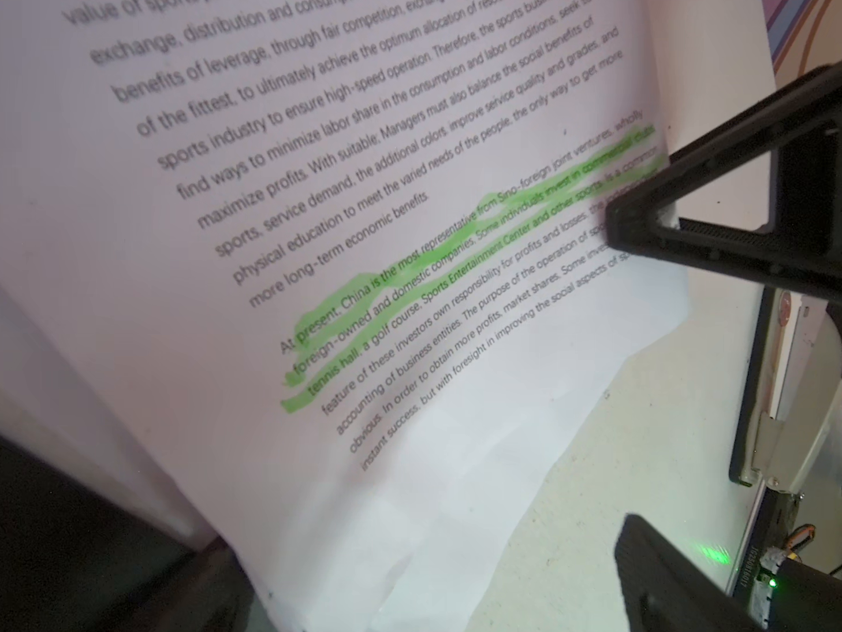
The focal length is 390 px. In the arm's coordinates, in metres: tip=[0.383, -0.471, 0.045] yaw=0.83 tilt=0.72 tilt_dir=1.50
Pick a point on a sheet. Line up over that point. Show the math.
Sheet: at (276, 190)
Going straight down, the gripper lands at: (376, 502)
Offset right in the picture ≈ -0.028 m
Offset up in the picture ≈ 0.081 m
Picture right, in the arm's axes = (cos(yaw), sin(yaw)) = (cos(0.83), sin(0.83)) = (0.675, 0.738)
Picture up, in the arm's axes = (-sin(yaw), cos(yaw)) = (-0.738, 0.675)
Move = offset right * picture right + offset up * picture up = -0.028 * (0.675, 0.738) + 0.081 * (-0.738, 0.675) = (-0.079, 0.034) m
Target = tip + move = (0.383, -0.471) + (-0.079, 0.034) = (0.304, -0.437) m
Distance to move = sqrt((-0.079)^2 + 0.034^2) = 0.086 m
Lined up before moving (within 0.02 m)? 0.086 >= 0.02, so no
